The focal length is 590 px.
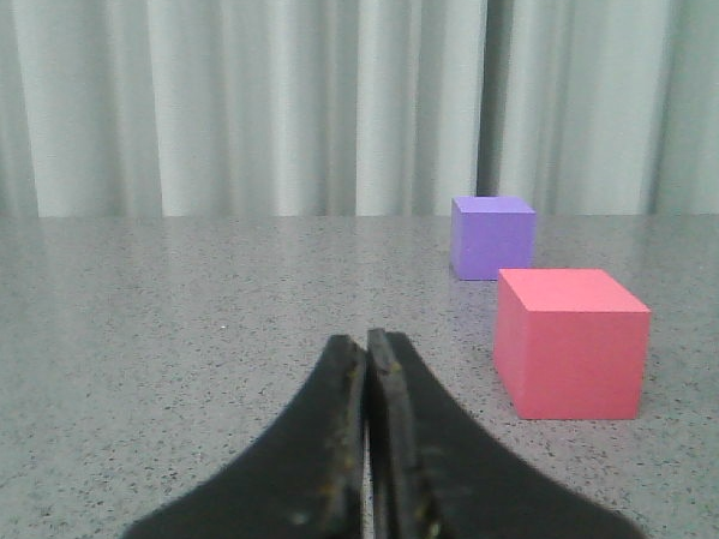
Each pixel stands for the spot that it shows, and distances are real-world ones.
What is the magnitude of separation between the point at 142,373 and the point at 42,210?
17.36 inches

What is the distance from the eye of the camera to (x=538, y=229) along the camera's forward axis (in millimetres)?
648

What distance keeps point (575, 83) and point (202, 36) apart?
44.3cm

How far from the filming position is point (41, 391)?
330 millimetres

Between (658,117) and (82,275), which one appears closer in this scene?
(82,275)

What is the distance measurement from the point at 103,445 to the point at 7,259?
13.50 inches

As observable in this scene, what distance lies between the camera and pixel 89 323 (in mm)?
415

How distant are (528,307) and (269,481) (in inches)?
9.53

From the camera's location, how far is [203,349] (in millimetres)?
377

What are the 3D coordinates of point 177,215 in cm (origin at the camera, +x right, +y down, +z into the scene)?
(-21.7, -6.5, 70.3)

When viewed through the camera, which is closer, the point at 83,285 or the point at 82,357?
the point at 82,357

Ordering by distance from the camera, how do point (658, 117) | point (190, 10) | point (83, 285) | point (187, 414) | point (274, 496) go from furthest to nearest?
point (658, 117) > point (190, 10) > point (83, 285) > point (187, 414) > point (274, 496)

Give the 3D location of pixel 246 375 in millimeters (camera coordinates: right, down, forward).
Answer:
(-65, 61, 346)

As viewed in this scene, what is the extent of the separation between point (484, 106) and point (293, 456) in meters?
0.685

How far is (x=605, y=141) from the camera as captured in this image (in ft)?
2.330

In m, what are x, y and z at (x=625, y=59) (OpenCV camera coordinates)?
(0.308, -0.243, 0.671)

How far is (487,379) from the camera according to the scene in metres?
0.342

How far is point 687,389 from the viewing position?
33.3 centimetres

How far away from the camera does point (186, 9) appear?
64.3 cm

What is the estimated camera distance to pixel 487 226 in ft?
1.569

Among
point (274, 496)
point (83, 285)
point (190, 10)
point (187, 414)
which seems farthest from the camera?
point (190, 10)

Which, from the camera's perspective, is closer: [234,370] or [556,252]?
[234,370]

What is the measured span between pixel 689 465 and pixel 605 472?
4.0 centimetres
